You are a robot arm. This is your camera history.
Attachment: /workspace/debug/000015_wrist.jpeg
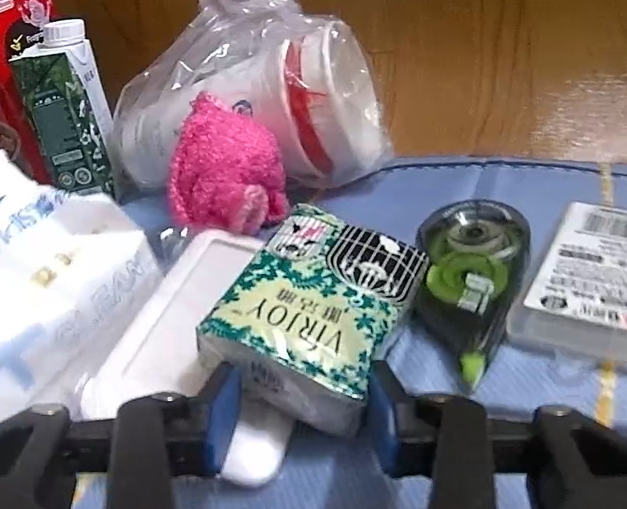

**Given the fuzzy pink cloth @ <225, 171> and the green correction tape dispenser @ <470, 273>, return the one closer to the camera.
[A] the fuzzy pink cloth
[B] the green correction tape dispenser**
B

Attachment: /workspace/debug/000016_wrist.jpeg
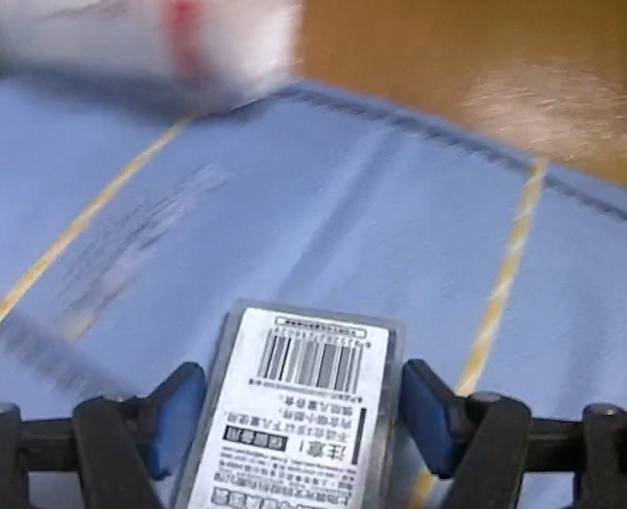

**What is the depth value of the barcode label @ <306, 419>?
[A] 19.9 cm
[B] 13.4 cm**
B

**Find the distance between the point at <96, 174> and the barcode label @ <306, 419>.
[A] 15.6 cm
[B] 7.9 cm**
A

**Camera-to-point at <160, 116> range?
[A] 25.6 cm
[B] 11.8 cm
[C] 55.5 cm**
A

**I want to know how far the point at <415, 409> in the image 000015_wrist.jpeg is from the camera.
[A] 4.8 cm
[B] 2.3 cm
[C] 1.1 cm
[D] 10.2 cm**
D

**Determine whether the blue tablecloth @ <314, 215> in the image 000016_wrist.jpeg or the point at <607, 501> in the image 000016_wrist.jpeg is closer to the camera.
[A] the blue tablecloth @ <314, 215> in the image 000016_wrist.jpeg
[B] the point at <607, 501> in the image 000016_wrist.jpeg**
B

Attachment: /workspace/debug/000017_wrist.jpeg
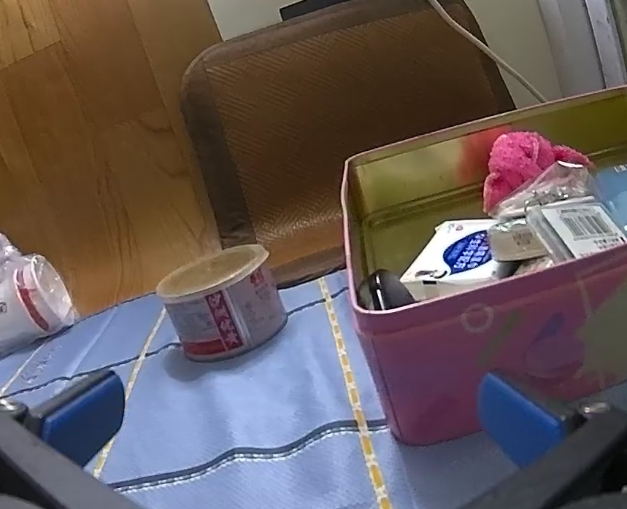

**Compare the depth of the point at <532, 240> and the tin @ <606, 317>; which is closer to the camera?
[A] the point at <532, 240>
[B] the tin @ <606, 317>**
B

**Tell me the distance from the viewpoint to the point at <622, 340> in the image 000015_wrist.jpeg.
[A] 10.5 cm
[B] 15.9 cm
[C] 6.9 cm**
B

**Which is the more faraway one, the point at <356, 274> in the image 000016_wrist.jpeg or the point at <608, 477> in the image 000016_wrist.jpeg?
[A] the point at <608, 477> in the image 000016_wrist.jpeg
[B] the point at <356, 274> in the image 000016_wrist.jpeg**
B

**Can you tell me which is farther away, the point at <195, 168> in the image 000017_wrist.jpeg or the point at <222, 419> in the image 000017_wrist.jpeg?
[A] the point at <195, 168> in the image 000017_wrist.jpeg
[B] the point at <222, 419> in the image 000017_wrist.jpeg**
A

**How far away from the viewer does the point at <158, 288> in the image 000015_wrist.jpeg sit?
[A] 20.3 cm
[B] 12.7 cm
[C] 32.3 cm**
A

